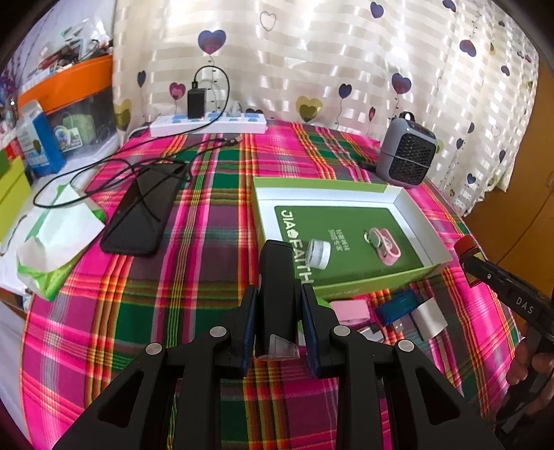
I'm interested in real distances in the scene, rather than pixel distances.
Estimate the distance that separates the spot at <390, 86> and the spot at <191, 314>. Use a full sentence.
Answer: Measured point to point, the spot at <390, 86> and the spot at <191, 314> are 68.2 centimetres apart.
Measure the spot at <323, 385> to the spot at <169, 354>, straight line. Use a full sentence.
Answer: The estimated distance from the spot at <169, 354> to the spot at <323, 385> is 12.9 centimetres.
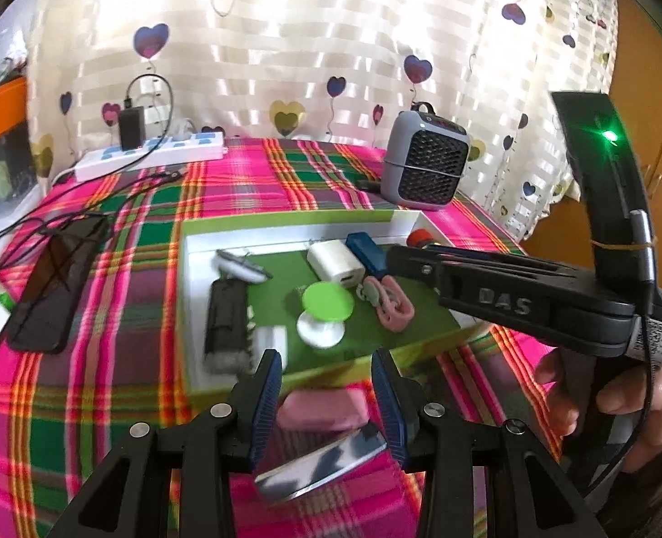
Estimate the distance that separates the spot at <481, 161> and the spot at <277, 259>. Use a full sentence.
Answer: Measured point to point, the spot at <481, 161> and the spot at <277, 259> are 68.3 centimetres apart.
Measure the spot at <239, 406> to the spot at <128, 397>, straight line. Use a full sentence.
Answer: The estimated distance from the spot at <128, 397> to the spot at <239, 406> is 11.2 centimetres.
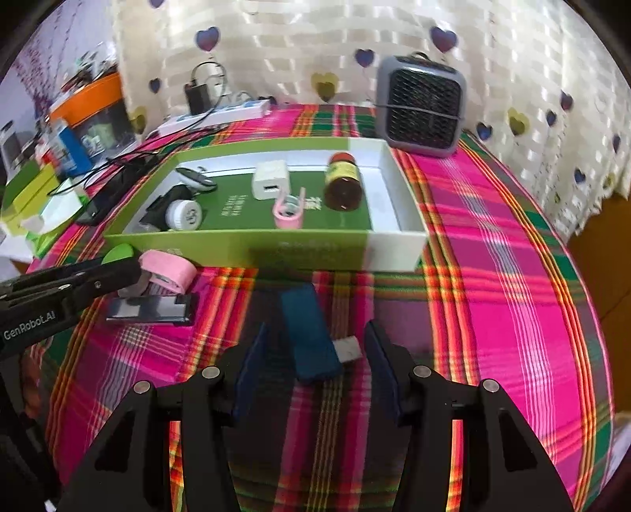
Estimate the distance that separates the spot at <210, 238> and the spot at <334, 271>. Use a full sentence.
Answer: Measured point to point, the spot at <210, 238> and the spot at <334, 271> are 8.2 centimetres apart.
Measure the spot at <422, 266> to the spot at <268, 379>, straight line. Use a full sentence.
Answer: The estimated distance from the spot at <268, 379> to the spot at <422, 266> is 12.3 centimetres.
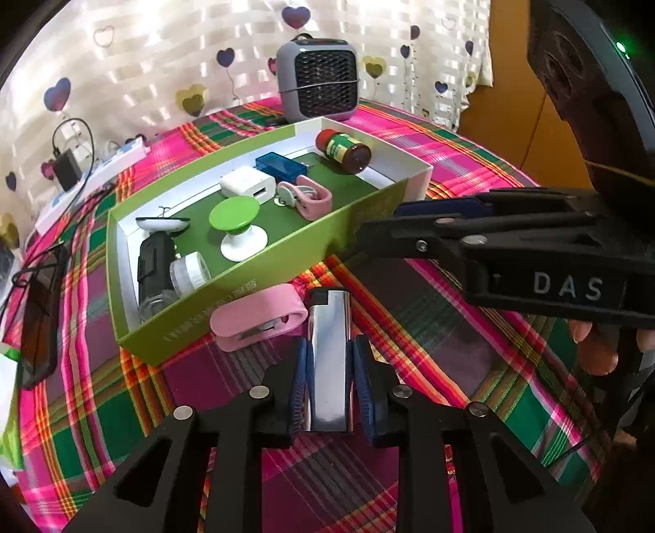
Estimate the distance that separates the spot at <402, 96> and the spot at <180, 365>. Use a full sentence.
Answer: Measured point to point, the spot at <402, 96> and the spot at <180, 365> are 83.6 centimetres apart.
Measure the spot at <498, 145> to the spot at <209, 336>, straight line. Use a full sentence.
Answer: The estimated distance from the spot at <209, 336> to the spot at <498, 145> is 110.2 centimetres.
